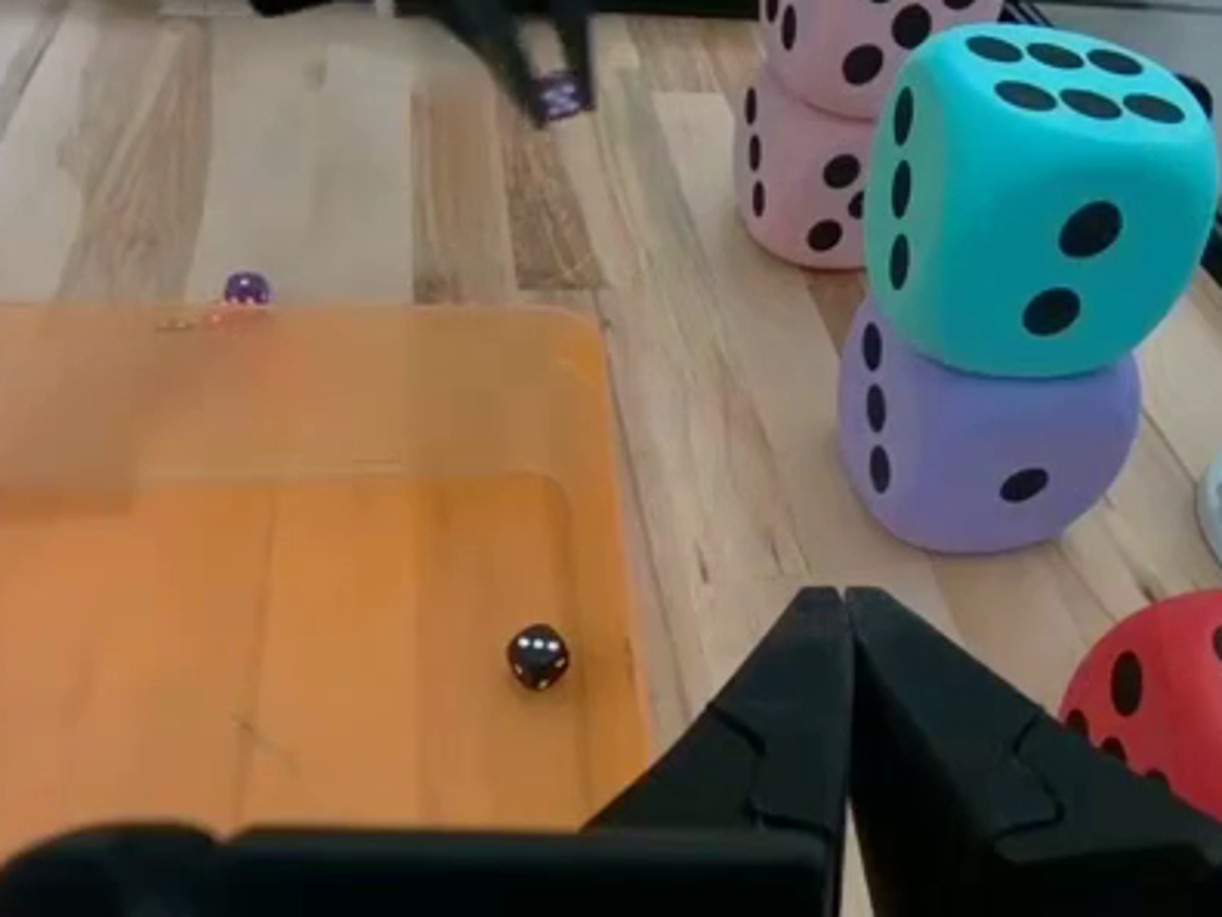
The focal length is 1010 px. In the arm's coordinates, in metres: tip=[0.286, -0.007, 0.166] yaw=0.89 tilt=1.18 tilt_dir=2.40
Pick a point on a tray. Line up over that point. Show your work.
Tray: at (165, 575)
Spot straight below the gripper: below the picture
Offset right in the picture ≈ -0.168 m
Offset up in the picture ≈ 0.131 m
Picture right, in the arm's axes = (cos(yaw), sin(yaw)) = (cos(0.89), sin(0.89)) = (0.629, 0.777)
Picture up, in the arm's axes = (-sin(yaw), cos(yaw)) = (-0.777, 0.629)
Move = offset right × picture right + offset up × picture up = -0.168 × (0.629, 0.777) + 0.131 × (-0.777, 0.629) = (-0.207, -0.048) m
Target = tip + move = (0.286, -0.007) + (-0.207, -0.048) = (0.079, -0.055) m
Length of the move = √((-0.207)² + (-0.048)²) = 0.212 m
Lined up before moving (within 0.02 m)? 0.212 ≥ 0.02, so no
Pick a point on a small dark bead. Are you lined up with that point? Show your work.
Small dark bead: at (541, 656)
Spot straight below the gripper: below the picture
Offset right in the picture ≈ -0.048 m
Offset up in the picture ≈ 0.107 m
Picture right, in the arm's axes = (cos(yaw), sin(yaw)) = (cos(0.89), sin(0.89)) = (0.629, 0.777)
Picture up, in the arm's axes = (-sin(yaw), cos(yaw)) = (-0.777, 0.629)
Move = offset right × picture right + offset up × picture up = -0.048 × (0.629, 0.777) + 0.107 × (-0.777, 0.629) = (-0.113, 0.030) m
Target = tip + move = (0.286, -0.007) + (-0.113, 0.030) = (0.173, 0.023) m
Length of the move = √((-0.113)² + 0.030²) = 0.117 m
Lined up (within 0.02 m)? 0.117 ≥ 0.02, so no
